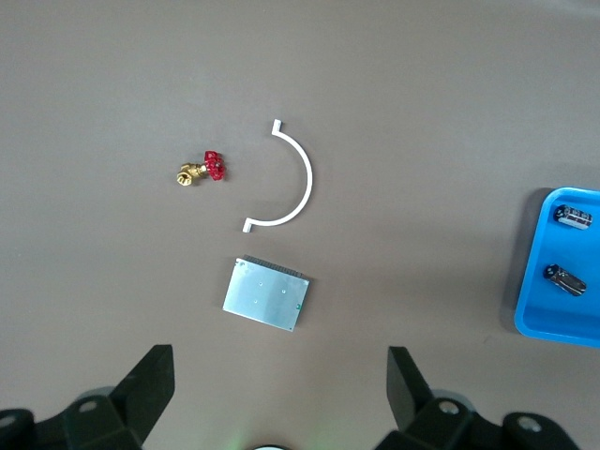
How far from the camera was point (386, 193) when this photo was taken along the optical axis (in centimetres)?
63.1

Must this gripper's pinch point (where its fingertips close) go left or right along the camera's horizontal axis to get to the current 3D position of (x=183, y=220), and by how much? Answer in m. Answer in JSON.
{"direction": "left", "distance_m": 0.205}

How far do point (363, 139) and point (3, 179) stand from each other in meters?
0.653

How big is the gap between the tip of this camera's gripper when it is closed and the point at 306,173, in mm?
494

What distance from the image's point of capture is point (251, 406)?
2.306ft

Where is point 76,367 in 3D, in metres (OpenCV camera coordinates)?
(-0.445, 0.273, 0.707)

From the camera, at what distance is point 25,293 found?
2.256 feet

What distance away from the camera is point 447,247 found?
0.640 metres

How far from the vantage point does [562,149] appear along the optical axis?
1.991 ft

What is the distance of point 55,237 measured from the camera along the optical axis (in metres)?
0.669

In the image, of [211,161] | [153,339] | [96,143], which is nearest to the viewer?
[211,161]

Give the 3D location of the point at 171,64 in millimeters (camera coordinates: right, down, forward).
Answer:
(-224, -280, 613)

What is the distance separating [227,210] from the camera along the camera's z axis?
648 mm

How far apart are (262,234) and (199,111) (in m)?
0.240

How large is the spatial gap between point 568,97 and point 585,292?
0.338 metres

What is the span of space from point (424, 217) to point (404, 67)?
253 millimetres

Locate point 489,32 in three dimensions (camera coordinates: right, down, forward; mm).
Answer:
(303, -319, 584)

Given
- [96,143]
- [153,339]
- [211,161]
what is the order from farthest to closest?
1. [153,339]
2. [96,143]
3. [211,161]

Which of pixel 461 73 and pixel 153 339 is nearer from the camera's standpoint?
pixel 461 73

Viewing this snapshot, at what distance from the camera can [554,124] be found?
0.601m

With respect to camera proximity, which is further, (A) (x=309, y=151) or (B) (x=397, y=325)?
(B) (x=397, y=325)

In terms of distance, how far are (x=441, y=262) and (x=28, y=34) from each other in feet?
2.673

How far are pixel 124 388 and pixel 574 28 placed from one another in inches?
30.30

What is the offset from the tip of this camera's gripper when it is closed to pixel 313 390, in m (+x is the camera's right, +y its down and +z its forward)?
(0.031, 0.247, 0.528)

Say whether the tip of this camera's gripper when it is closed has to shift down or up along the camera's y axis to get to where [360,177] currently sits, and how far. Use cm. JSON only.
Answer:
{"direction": "up", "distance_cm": 15.1}

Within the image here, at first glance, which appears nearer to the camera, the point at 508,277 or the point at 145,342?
the point at 508,277

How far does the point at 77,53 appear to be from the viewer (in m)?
0.618
